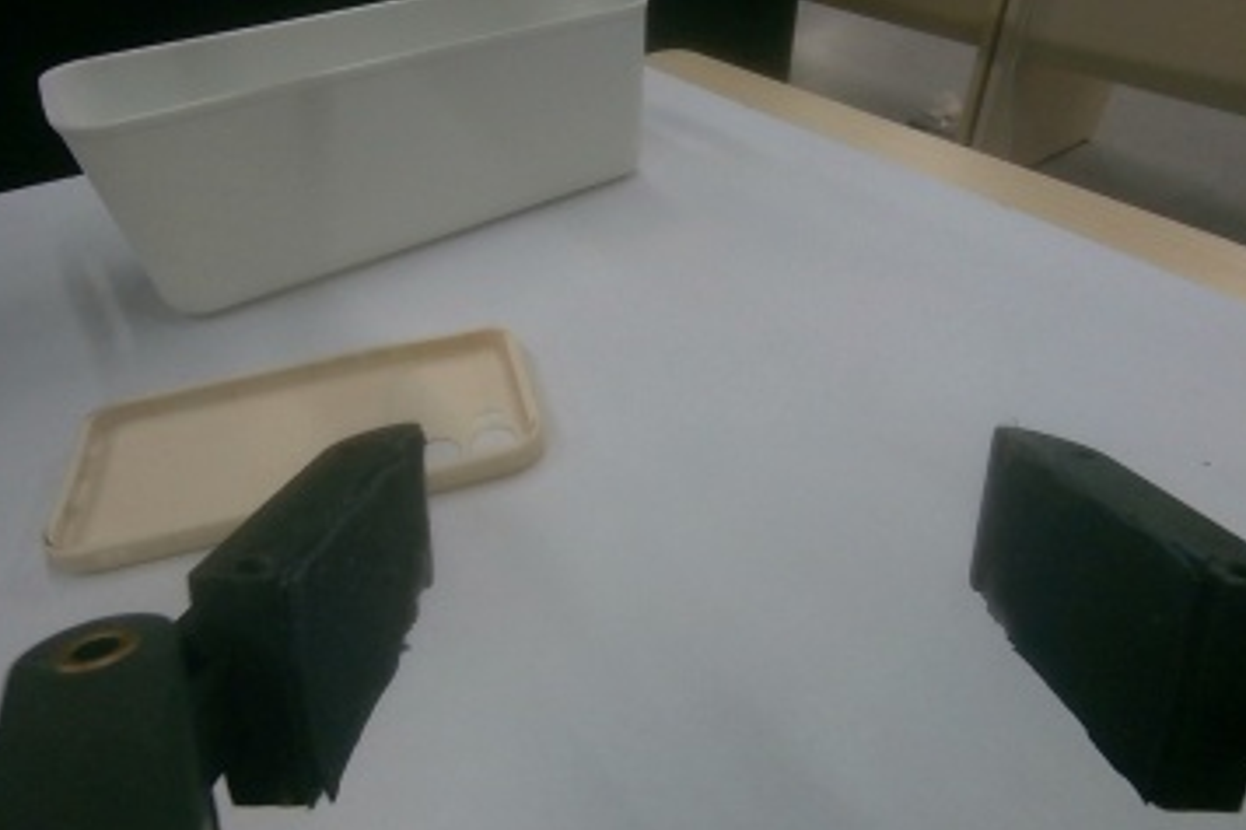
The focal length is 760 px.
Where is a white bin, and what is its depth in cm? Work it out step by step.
Pixel: (306, 145)
Edges: (100, 194), (640, 91)
Size in pixels = sqrt((640 - 100)**2 + (194 - 91)**2) = 550 px
True size ~ 25.8 cm
Distance = focal length * true size / size in pixels = 760 * 25.8 / 550 = 35.7 cm
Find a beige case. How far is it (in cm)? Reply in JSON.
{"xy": [190, 453], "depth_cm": 28.7}
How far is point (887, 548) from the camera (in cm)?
24.6
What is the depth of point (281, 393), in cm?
31.0
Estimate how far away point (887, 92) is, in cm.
231.7
